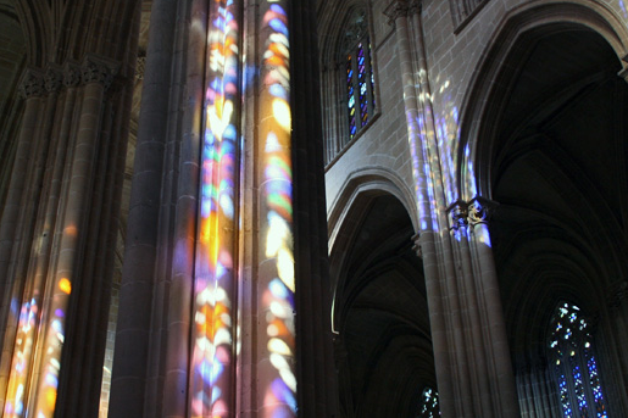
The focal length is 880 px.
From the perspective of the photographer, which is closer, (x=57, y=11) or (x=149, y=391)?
(x=149, y=391)

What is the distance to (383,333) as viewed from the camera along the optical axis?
21.9m

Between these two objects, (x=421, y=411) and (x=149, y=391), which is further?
(x=421, y=411)

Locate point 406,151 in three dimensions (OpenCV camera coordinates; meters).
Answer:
(1.48, -0.92, 14.26)

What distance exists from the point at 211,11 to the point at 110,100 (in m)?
5.49

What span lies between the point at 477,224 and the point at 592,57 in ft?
12.6

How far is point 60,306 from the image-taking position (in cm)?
964

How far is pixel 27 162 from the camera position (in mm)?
11157

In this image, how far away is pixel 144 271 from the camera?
5511 mm

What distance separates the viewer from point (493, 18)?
13.0 metres

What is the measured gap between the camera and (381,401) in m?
21.8

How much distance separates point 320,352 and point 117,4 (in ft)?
28.8

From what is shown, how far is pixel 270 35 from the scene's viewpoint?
6.30 m

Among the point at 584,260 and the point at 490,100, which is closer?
the point at 490,100

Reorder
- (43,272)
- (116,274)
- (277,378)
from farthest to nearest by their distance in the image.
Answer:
(116,274) → (43,272) → (277,378)

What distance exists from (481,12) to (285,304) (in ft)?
30.4

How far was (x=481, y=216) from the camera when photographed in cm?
1221

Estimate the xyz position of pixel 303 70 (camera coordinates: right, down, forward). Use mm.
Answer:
(-82, -1012, 6444)

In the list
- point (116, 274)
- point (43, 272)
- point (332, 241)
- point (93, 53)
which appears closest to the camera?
point (43, 272)

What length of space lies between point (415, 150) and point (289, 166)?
7.73m

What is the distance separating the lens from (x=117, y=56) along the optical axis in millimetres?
12184

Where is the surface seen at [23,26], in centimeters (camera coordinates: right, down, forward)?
(-444, -280, 1332)

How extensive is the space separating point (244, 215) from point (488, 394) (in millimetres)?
6099
